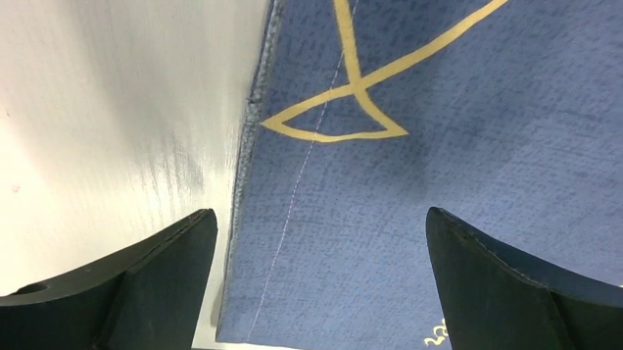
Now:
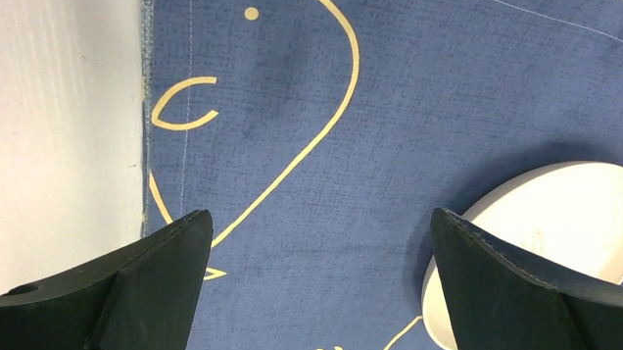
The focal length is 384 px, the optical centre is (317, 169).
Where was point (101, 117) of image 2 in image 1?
out of view
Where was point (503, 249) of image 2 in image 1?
on the gripper
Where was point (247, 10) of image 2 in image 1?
out of view
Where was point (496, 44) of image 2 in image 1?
out of view
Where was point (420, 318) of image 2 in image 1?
out of view
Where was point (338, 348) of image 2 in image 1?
hidden
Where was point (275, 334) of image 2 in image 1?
hidden
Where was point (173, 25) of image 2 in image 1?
out of view
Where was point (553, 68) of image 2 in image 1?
out of view
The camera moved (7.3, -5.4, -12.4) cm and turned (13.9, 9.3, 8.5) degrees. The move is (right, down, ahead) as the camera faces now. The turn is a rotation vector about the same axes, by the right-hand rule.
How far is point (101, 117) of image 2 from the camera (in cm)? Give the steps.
In image 1: out of view, so can't triangulate
Depth by eye ≈ 19.5 cm
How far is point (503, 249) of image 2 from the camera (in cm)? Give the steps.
In image 1: it moves with the camera, so can't triangulate
Depth by eye ≈ 9.9 cm
